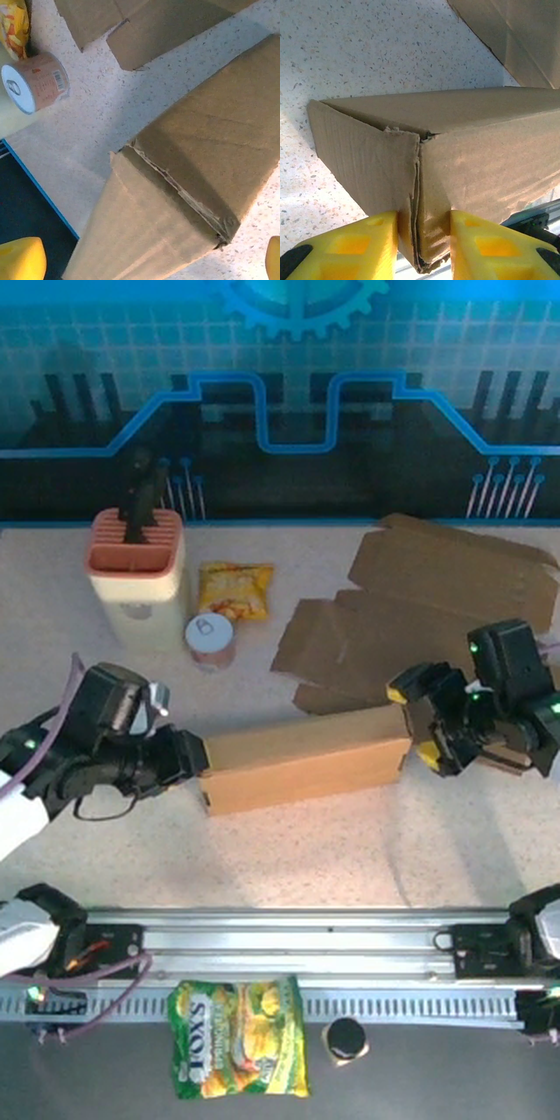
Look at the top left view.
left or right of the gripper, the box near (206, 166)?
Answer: Pretty sure it's right.
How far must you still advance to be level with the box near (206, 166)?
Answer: I'd say 4.0 centimeters.
